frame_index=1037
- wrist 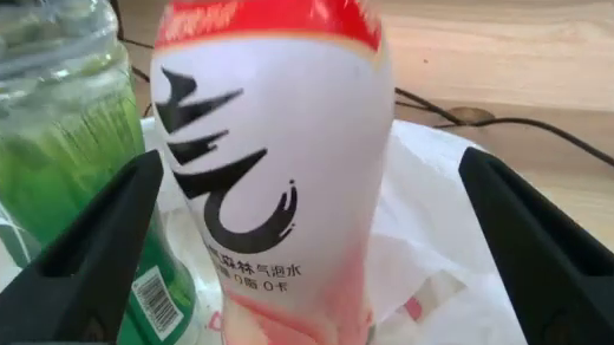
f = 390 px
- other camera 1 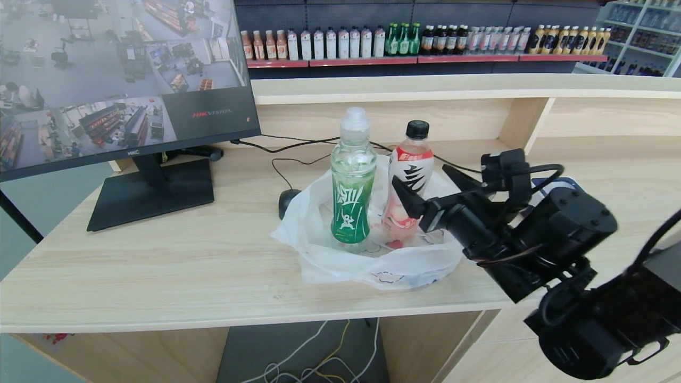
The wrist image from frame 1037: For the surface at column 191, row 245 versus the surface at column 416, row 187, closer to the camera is the surface at column 416, row 187.
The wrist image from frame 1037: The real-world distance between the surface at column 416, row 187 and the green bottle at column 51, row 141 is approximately 0.15 metres.
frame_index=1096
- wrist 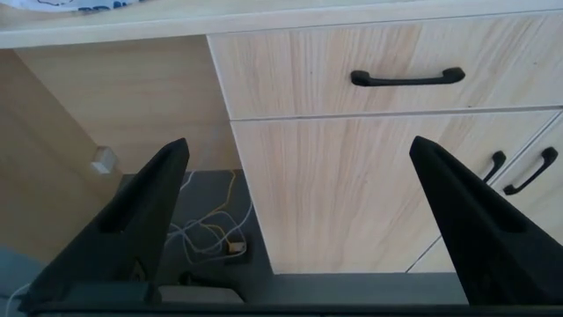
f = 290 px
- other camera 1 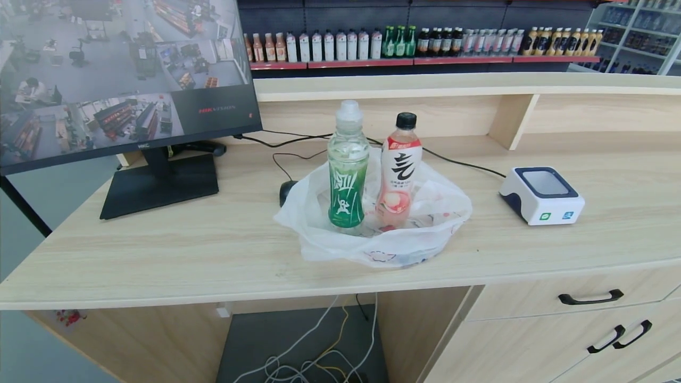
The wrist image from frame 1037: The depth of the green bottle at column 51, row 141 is 0.12 metres.
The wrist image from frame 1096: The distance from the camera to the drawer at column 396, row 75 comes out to 0.34 metres.
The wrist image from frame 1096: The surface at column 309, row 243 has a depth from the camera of 0.73 metres.
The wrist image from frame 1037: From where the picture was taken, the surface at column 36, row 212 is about 0.12 metres away.
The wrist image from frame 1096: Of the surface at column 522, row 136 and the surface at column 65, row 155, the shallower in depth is the surface at column 522, row 136.
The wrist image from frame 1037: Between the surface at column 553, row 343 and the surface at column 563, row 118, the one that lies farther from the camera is the surface at column 563, row 118.
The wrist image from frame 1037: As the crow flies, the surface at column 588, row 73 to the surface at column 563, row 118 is 0.05 metres.
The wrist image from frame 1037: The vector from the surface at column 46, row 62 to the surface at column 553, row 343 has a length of 0.15 metres.
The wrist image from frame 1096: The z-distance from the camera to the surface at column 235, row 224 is 1.14 metres.
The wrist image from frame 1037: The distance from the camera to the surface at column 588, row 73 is 0.38 metres.
